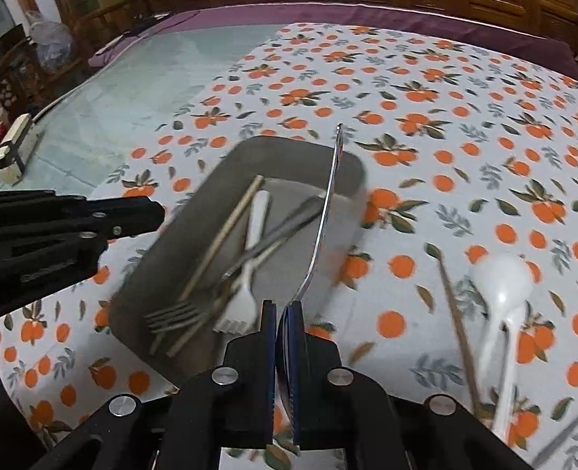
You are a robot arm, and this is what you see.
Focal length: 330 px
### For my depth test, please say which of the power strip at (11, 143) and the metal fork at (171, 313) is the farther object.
The power strip

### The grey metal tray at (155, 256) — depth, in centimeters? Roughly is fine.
23 cm

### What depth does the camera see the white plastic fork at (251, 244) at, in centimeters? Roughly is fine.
27 cm

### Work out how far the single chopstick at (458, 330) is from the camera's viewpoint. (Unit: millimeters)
207 mm

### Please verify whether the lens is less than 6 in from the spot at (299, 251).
No

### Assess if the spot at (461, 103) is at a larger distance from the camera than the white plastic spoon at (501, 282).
Yes

